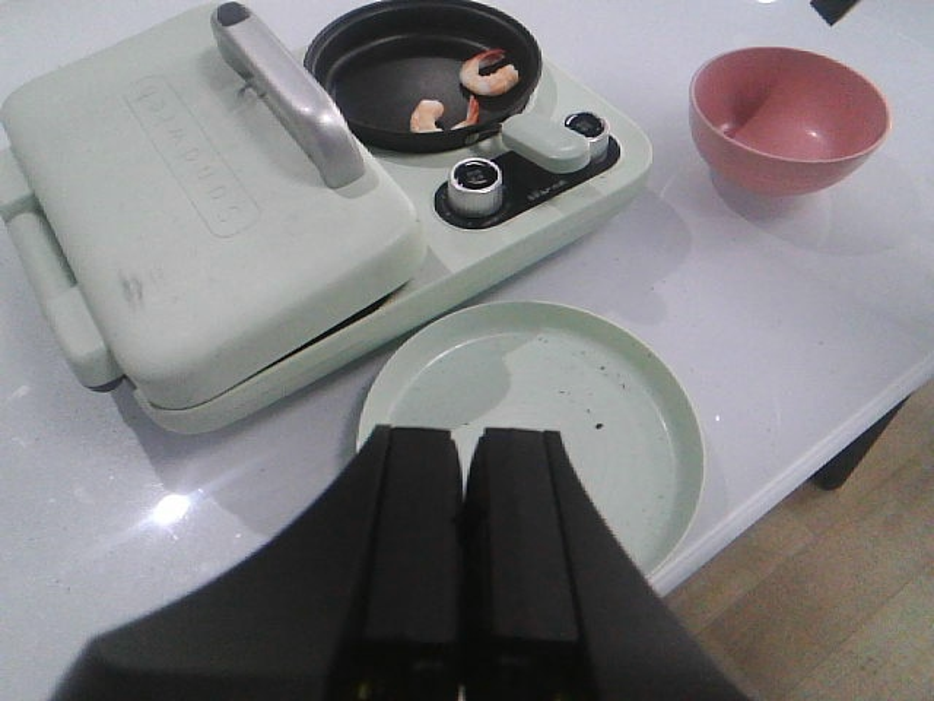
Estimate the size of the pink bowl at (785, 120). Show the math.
Actual size ≈ 13.7 cm
Edge pixels: (691, 121), (889, 121)
Apparent size = 889 - 691 = 198 px
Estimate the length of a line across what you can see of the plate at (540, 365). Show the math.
Actual size ≈ 18.1 cm
Edge pixels: (401, 345), (702, 481)
Apparent size = sqrt((702 - 401)^2 + (481 - 345)^2) = 330 px
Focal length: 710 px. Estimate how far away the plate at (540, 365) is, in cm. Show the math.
Distance = focal length * actual size / apparent size = 710 * 18.1 / 330 = 38.9 cm
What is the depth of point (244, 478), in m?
0.393
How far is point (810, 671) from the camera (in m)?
1.055
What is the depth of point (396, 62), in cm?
54.2
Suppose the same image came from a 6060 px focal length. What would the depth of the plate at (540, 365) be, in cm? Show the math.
Distance = focal length * actual size / apparent size = 6060 * 18.1 / 330 = 332.4 cm
